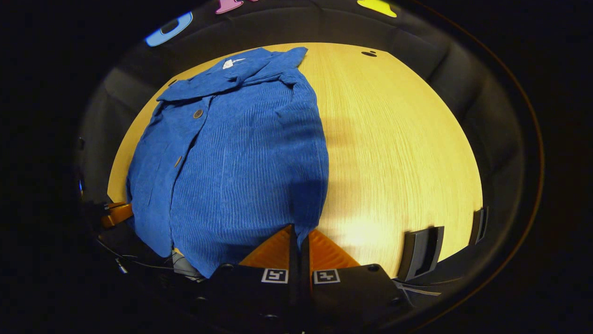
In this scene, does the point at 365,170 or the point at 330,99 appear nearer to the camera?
the point at 365,170

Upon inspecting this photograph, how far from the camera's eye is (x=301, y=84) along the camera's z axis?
213 mm

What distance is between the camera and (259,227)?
0.13 metres

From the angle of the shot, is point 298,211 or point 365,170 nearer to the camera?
point 298,211

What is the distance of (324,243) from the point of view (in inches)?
4.05

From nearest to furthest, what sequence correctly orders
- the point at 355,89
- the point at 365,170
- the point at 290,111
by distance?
the point at 365,170, the point at 290,111, the point at 355,89

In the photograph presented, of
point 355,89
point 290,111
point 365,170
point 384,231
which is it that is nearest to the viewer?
point 384,231

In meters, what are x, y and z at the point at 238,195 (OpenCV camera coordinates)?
(-0.059, 0.033, 0.143)

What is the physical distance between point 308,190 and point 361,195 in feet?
0.19

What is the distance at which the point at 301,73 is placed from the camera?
0.786 feet

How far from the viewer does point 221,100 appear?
23.3 cm

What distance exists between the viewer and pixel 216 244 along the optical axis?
0.12 m

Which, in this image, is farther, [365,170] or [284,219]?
[365,170]

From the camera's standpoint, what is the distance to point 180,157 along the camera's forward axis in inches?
6.72

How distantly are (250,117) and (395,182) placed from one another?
0.687 ft

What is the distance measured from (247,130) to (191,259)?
0.20m

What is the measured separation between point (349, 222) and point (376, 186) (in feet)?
0.18

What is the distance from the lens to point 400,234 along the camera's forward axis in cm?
11.8

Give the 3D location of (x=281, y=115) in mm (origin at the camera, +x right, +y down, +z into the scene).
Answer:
(-20, -77, 185)

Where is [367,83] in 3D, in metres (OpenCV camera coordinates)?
(0.141, -0.188, 0.228)

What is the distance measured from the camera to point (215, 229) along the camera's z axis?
0.12 m

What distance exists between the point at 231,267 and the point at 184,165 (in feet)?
0.56
